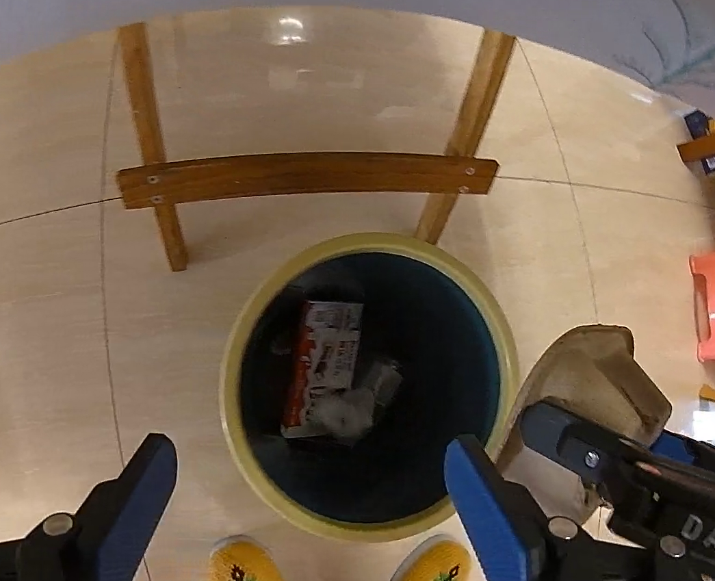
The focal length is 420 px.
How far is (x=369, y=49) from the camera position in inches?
24.81

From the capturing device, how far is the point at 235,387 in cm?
27.0

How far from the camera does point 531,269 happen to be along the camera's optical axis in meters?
0.626

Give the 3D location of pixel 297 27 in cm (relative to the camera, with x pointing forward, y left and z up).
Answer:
(60.7, 8.5, 44.7)

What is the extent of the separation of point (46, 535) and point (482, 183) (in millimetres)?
483

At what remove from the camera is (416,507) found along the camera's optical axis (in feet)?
1.023

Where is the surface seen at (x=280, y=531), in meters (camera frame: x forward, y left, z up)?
(0.478, 0.094, -0.312)

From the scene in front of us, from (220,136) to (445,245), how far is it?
0.353 meters

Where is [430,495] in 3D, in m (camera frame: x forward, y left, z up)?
(0.326, -0.067, -0.172)

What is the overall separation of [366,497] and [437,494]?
6.9 cm

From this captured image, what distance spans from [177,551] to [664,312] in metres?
0.971

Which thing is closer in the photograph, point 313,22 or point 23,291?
point 23,291

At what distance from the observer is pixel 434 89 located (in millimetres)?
644

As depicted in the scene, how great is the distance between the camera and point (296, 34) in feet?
1.980

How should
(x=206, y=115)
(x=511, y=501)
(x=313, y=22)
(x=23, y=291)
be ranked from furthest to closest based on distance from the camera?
(x=313, y=22), (x=206, y=115), (x=23, y=291), (x=511, y=501)

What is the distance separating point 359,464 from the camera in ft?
1.422

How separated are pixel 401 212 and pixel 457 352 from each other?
261 millimetres

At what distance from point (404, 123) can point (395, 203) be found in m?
0.141

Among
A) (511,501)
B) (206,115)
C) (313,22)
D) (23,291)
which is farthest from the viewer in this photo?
(313,22)

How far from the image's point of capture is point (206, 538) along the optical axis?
45.4cm

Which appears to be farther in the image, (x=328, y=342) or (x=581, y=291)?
(x=581, y=291)

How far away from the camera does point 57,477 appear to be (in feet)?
1.367

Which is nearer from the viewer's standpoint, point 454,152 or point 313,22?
point 454,152
